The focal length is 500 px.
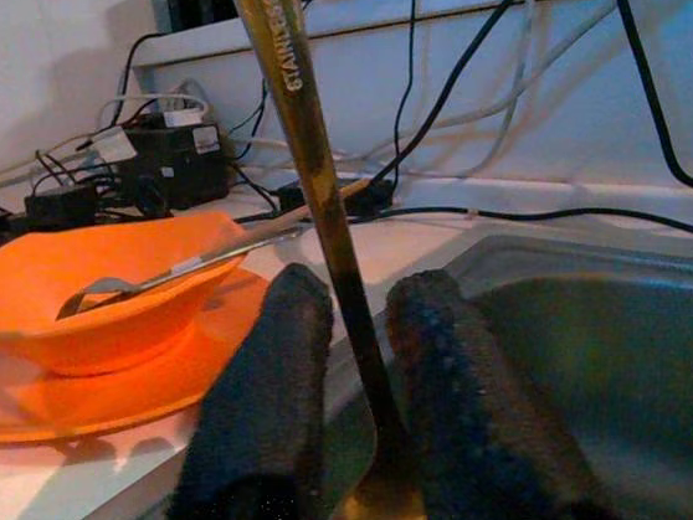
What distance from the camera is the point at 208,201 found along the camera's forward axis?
2.274ft

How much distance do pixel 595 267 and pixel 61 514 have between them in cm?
37.0

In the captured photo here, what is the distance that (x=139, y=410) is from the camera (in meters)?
0.25

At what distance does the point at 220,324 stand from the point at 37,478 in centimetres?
14.0

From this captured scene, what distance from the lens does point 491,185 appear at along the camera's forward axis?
19.86 inches

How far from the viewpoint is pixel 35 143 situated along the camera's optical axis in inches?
27.73

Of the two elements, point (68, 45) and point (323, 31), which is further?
point (68, 45)

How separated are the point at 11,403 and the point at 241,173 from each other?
0.44 metres

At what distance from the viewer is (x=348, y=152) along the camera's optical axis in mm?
592

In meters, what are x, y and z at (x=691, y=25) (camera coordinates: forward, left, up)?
(0.363, -0.250, 0.171)

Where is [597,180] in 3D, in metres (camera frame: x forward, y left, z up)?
(0.449, -0.226, 0.072)

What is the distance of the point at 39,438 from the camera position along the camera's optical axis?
0.773 feet

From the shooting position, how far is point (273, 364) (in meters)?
0.07

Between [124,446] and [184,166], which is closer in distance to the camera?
[124,446]

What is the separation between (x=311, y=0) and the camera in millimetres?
537

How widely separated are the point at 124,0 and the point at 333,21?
0.44m

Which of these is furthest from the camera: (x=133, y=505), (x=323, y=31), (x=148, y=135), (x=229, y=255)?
(x=148, y=135)

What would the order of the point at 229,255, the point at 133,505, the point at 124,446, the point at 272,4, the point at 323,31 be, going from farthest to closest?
the point at 323,31
the point at 229,255
the point at 124,446
the point at 133,505
the point at 272,4

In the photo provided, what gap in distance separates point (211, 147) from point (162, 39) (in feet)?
0.71

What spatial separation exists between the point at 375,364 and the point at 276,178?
598 mm

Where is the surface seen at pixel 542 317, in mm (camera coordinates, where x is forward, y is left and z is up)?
(381, -148, -43)

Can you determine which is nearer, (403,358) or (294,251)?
(403,358)

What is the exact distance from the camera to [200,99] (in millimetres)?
723
